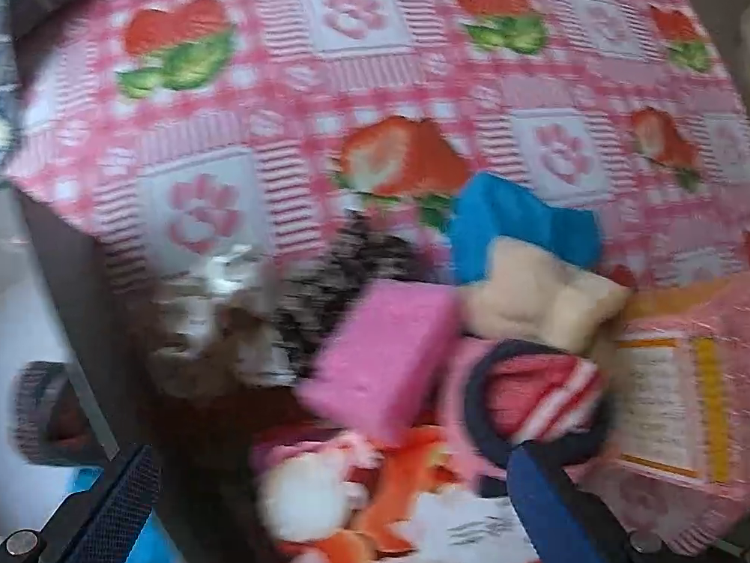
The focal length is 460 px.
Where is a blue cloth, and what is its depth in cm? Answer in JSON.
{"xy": [491, 208], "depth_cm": 22.2}
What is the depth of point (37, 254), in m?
0.15
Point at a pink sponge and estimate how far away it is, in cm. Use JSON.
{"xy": [379, 364], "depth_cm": 17.9}
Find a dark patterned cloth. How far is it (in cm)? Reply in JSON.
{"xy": [316, 297], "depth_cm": 22.6}
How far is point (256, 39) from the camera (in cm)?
25.8
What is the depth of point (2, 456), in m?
0.22
